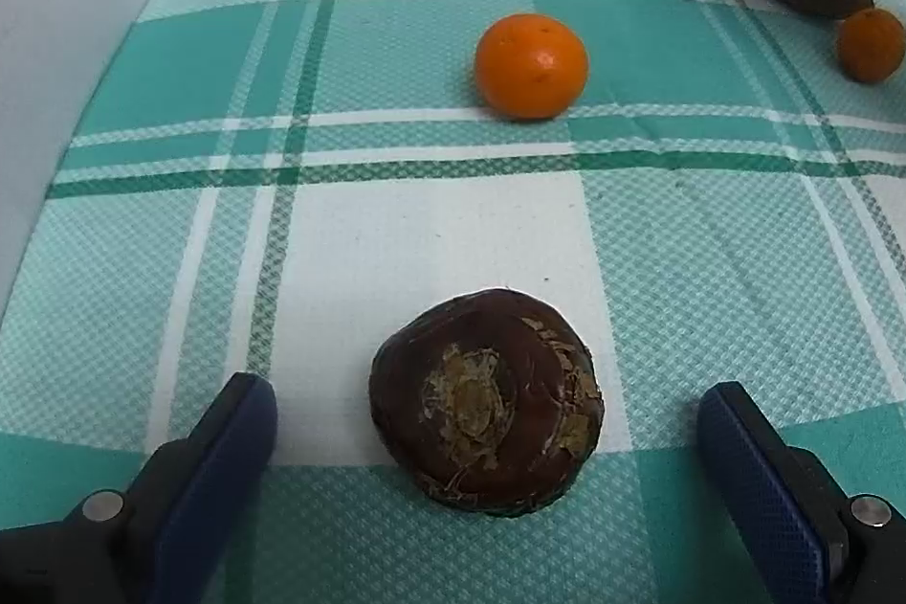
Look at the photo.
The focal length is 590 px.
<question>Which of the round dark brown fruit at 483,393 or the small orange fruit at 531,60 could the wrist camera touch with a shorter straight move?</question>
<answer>the round dark brown fruit</answer>
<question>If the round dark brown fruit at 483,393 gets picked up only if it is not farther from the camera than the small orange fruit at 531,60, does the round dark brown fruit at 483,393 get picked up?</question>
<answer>yes</answer>
